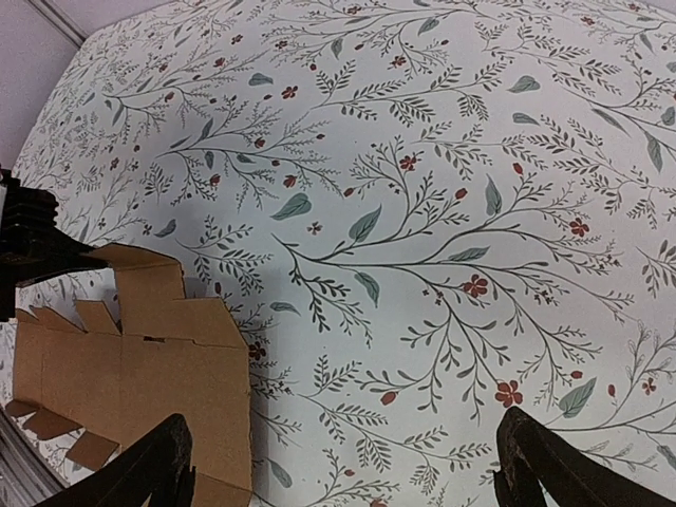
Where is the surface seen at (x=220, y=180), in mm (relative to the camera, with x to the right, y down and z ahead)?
(-109, -65, 312)

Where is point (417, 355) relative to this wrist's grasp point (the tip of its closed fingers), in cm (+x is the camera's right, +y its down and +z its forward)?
(5.0, 1.6, 13.4)

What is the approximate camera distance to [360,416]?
225 mm

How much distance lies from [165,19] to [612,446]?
0.753m

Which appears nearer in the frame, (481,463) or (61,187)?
(481,463)

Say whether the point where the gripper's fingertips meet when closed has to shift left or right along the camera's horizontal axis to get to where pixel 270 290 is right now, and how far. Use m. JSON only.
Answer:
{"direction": "left", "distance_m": 0.053}

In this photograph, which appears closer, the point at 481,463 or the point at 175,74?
the point at 481,463

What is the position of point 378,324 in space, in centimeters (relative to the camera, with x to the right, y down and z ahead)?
(2.6, 5.0, 24.0)

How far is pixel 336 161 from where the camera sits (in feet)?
0.937

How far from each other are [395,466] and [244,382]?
12.0cm

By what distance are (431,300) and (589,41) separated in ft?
1.006

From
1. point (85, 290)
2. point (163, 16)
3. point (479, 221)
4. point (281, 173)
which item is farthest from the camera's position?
point (163, 16)

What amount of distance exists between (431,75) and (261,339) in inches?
10.36

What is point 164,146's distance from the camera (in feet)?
1.152

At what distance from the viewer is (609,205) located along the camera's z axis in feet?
0.708

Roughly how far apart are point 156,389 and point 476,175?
31.2 cm

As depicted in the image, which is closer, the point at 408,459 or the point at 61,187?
the point at 408,459

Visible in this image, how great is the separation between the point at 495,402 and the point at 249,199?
9.67 inches

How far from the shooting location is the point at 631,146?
0.726 ft

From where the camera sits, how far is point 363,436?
22.0 cm

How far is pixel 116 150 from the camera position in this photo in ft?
1.243

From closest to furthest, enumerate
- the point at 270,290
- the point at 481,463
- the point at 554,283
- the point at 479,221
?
the point at 481,463 → the point at 554,283 → the point at 479,221 → the point at 270,290

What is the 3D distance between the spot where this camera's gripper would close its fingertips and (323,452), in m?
0.156

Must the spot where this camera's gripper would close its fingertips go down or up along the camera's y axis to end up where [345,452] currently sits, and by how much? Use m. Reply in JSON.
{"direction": "down", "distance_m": 0.084}

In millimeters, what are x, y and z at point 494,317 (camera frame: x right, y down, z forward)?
(102, 43, 220)

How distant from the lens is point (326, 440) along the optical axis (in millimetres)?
225

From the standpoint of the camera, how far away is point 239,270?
0.280 metres
